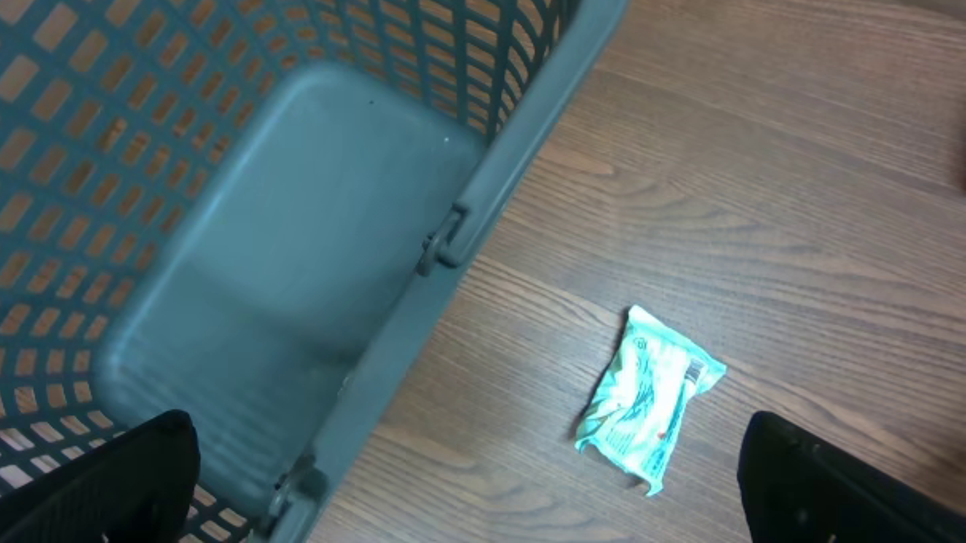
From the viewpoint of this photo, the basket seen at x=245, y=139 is 46.7 cm away.
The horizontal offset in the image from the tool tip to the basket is 19.4 cm to the left.
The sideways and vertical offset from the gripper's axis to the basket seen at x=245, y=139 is 19.4 cm to the left and 3.6 cm down.
